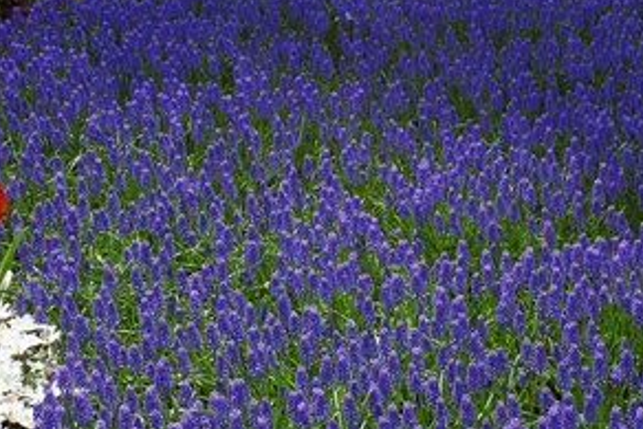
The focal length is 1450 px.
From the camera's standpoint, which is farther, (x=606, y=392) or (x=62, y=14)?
(x=62, y=14)

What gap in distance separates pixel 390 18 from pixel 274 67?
722 mm

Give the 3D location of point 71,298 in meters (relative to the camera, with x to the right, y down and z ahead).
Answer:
(-0.63, 0.21, 3.69)

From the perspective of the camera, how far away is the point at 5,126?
17.4 ft

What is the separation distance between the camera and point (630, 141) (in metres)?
4.66

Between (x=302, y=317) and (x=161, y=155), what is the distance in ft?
4.87

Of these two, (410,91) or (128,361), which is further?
(410,91)

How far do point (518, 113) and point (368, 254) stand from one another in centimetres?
111

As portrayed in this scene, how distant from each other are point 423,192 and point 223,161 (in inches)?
26.3

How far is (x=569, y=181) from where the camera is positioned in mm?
4204

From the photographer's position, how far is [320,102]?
5.07m

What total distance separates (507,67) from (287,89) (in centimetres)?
84

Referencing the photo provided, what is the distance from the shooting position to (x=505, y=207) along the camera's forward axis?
4.15m

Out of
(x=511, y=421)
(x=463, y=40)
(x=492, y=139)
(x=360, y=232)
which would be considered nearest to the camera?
(x=511, y=421)

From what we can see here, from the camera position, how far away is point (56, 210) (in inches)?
169

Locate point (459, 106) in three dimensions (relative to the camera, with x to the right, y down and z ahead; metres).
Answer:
(0.49, -0.38, 5.14)

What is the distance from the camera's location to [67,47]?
609 cm

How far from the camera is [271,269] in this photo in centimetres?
397

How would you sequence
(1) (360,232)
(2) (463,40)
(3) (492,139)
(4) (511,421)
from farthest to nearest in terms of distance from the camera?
(2) (463,40) → (3) (492,139) → (1) (360,232) → (4) (511,421)

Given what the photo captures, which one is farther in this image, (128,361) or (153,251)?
(153,251)

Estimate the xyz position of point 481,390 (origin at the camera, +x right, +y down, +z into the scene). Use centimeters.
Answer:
(36, 40, 325)

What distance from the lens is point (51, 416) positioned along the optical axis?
9.94 ft

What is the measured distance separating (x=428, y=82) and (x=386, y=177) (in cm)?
80
